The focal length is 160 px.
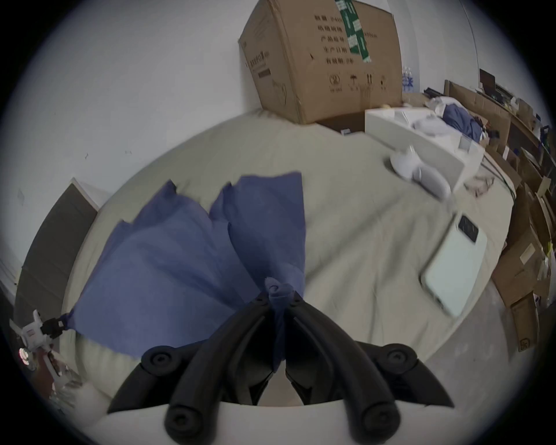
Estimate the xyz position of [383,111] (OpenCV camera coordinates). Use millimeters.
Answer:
(274, -287, 304)

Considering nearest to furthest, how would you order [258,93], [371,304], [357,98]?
[371,304] < [357,98] < [258,93]

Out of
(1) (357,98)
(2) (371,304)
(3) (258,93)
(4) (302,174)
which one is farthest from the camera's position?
(3) (258,93)

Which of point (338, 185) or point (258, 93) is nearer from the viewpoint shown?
point (338, 185)

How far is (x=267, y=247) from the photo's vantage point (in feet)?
0.618

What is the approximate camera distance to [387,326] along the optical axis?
0.115 metres

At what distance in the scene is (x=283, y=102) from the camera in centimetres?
53.1

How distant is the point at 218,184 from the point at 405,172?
376 mm

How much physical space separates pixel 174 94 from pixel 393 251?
3.871 feet

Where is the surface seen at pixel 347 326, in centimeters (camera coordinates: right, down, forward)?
(6.6, 9.9, 12.8)

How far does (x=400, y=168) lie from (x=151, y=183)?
773mm

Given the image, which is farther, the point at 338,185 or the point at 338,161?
the point at 338,161

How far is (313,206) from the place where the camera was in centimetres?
23.7

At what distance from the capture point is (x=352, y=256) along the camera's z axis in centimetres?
17.3

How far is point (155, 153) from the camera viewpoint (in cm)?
82.8

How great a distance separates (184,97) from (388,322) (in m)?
1.202

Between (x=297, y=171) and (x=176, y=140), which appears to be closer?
(x=297, y=171)

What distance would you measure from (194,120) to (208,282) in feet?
3.377

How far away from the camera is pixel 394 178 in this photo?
0.233 m

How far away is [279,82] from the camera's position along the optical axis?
0.458 meters

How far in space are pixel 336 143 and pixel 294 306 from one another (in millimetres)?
375

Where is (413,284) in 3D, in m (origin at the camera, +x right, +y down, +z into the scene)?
(0.147, 0.066, 0.130)

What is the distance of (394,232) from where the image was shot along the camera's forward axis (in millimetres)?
176
